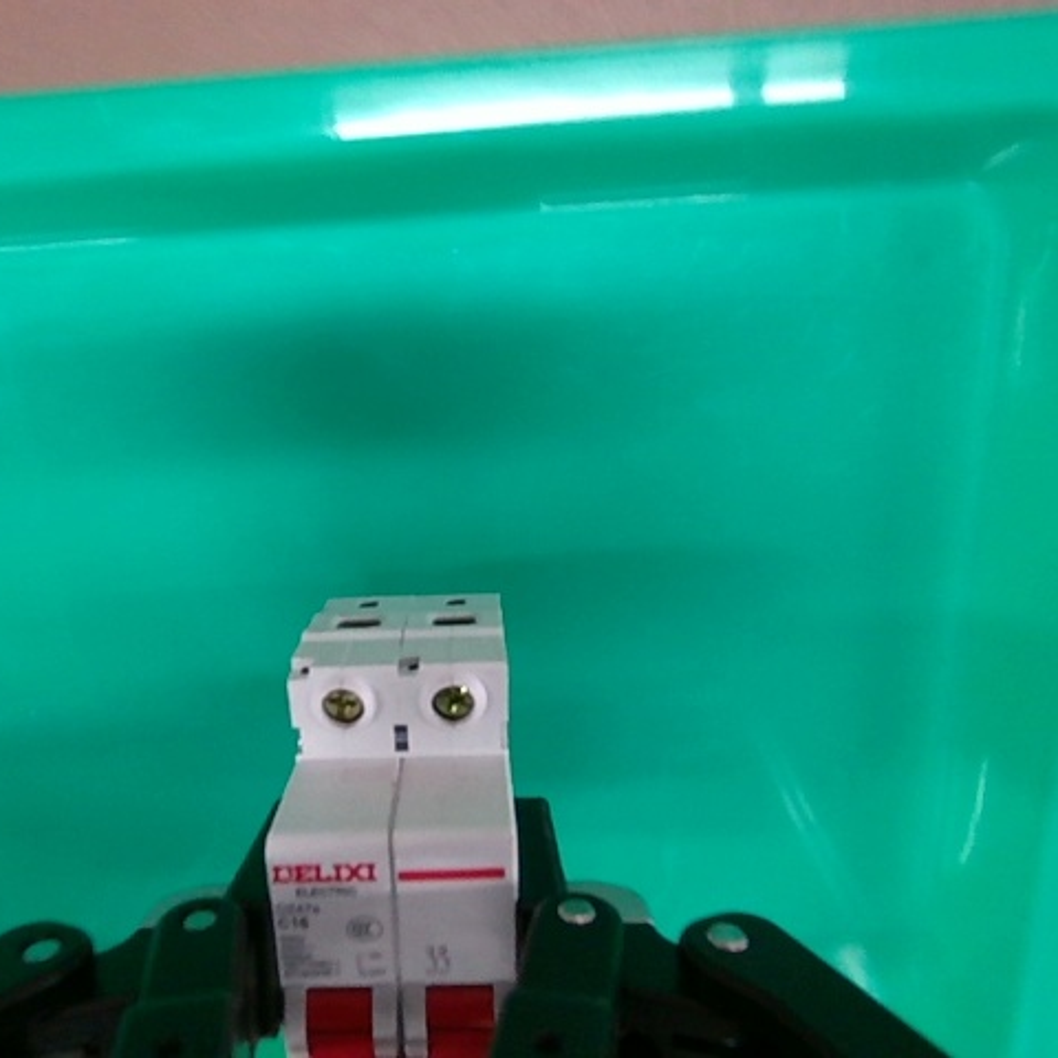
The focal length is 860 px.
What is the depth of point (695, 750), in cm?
21.9
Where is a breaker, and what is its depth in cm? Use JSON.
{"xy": [389, 847], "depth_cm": 12.5}
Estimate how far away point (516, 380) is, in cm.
19.1
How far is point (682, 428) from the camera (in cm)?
19.3
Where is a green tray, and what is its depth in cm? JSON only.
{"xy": [741, 353], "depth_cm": 18.7}
